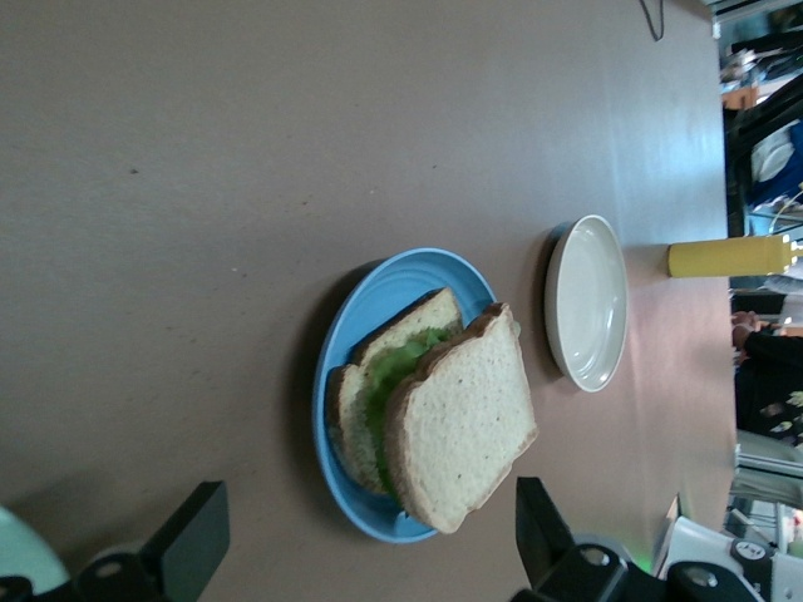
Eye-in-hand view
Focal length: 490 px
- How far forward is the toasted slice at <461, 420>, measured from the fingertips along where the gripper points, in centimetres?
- Approximately 14.2 centimetres.
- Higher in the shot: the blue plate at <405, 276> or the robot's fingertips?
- The blue plate at <405, 276> is higher in the shot.
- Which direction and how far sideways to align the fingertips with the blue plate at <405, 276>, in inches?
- 0.4 inches right or so.
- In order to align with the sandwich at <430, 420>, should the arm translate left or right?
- Pretty sure it's right.
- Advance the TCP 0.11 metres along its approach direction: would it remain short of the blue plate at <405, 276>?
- Yes.
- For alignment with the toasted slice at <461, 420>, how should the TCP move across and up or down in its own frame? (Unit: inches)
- The gripper should go 1.8 inches right and 0.9 inches down.
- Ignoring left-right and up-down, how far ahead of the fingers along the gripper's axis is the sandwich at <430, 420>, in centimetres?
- Around 12.1 centimetres forward.
